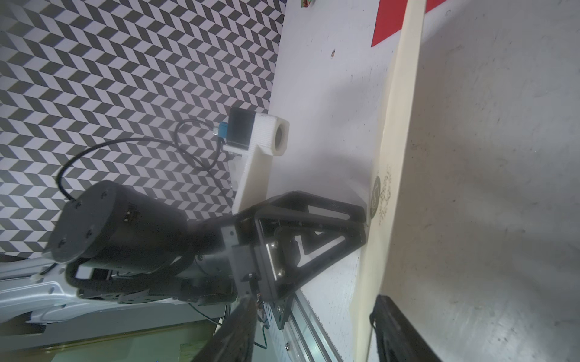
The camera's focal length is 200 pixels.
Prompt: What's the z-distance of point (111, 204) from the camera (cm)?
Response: Looks like 13.8 cm.

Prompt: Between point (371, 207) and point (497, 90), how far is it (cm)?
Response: 9.8 cm or so.

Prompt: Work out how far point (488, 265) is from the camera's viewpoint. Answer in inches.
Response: It's about 4.4 in away.

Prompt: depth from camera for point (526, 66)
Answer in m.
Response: Close to 0.107 m.

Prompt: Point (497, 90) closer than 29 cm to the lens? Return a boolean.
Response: True

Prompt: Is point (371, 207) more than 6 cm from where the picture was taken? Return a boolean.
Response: True

